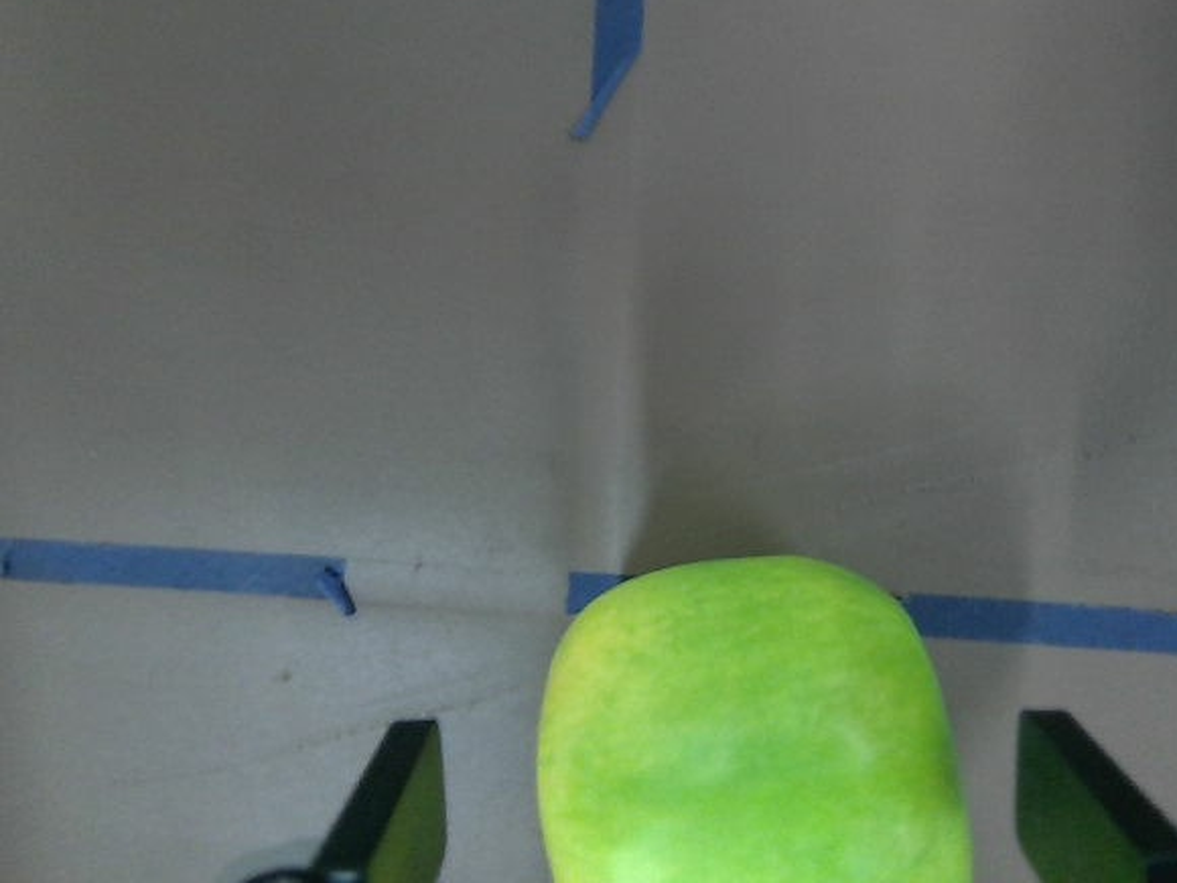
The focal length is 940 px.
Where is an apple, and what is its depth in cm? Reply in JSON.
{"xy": [745, 729], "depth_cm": 15.3}
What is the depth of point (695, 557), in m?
0.210
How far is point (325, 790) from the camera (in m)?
0.223
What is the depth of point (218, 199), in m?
0.204
